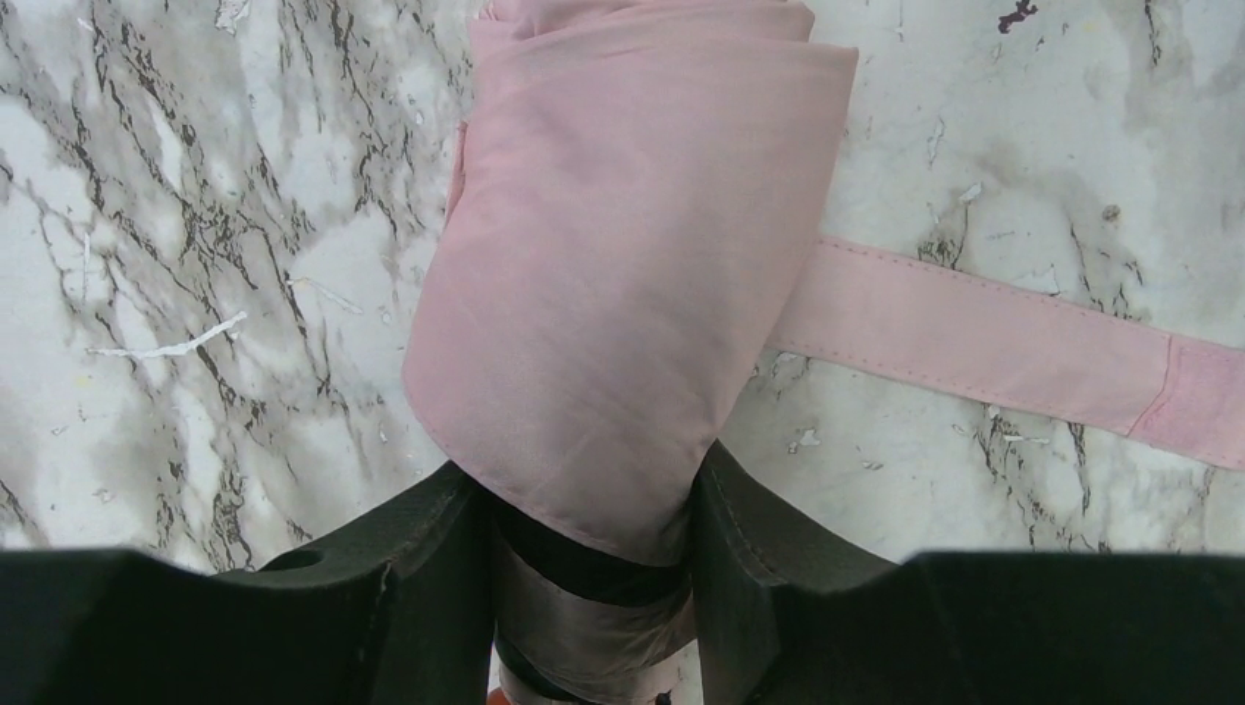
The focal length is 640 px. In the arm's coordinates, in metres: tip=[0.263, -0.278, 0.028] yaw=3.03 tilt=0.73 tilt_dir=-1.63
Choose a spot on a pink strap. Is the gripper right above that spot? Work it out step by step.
Pink strap: at (949, 331)
Where the gripper would land: (597, 439)
Error right in the image ≈ 0.088 m
Error up in the image ≈ 0.024 m
Image right, in the arm's axes = (cos(yaw), sin(yaw)) = (cos(3.03), sin(3.03)) = (-0.994, 0.111)
Image up, in the arm's axes = (-sin(yaw), cos(yaw)) = (-0.111, -0.994)
Move = error right · image right + error up · image up = 0.088 · (-0.994, 0.111) + 0.024 · (-0.111, -0.994) = (-0.090, -0.014) m
New position = tip + move = (0.263, -0.278) + (-0.090, -0.014) = (0.173, -0.292) m
Distance to move = √((-0.090)² + (-0.014)²) = 0.091 m
Lined up (within 0.02 m)? 0.091 ≥ 0.02, so no
